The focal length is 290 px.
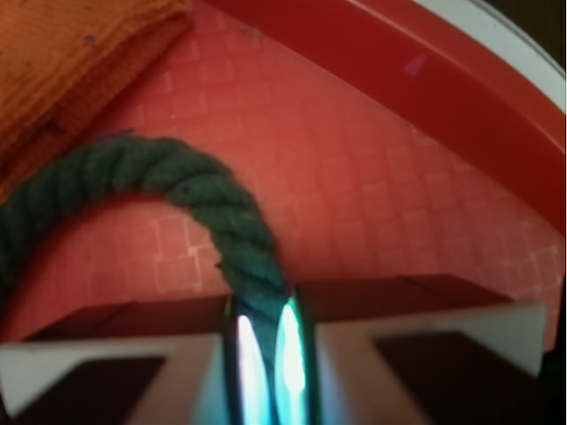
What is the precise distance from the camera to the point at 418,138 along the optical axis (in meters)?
0.08

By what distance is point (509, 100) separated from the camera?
0.07 m

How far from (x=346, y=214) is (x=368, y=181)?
0.034ft

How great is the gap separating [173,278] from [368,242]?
51 mm

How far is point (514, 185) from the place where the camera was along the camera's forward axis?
0.07m

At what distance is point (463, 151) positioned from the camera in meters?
0.08

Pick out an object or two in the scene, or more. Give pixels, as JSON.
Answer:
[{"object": "rope", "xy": [190, 204]}]

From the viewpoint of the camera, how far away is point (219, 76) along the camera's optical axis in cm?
8.0

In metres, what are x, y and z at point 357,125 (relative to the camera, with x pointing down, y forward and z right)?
(-0.025, 0.078, 0.024)

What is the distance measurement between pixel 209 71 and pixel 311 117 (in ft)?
0.10

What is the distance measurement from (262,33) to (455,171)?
0.217 feet

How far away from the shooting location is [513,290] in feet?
0.23

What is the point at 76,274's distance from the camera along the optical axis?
0.243 ft

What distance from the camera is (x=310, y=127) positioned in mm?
78

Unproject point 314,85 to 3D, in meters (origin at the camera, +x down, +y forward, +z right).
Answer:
(-0.036, 0.080, 0.013)
